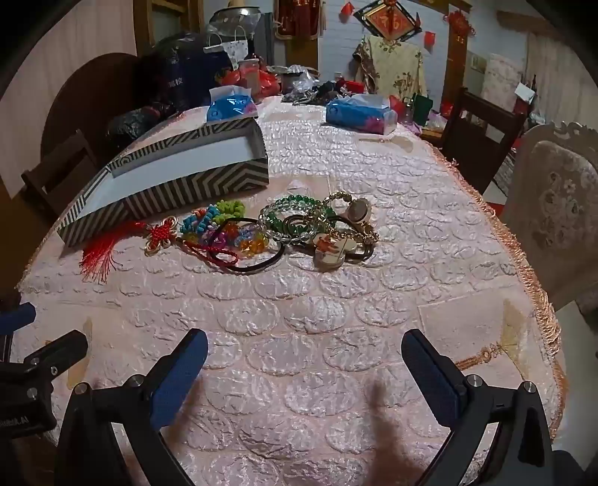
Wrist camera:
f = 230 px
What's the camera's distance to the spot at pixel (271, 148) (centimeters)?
around 33.8 cm
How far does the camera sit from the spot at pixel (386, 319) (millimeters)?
around 148 mm
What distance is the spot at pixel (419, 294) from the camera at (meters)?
around 0.160 m
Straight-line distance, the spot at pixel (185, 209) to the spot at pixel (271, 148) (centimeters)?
around 18.1 cm
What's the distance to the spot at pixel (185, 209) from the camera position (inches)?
around 9.4 in
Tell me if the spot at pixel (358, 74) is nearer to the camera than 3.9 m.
yep
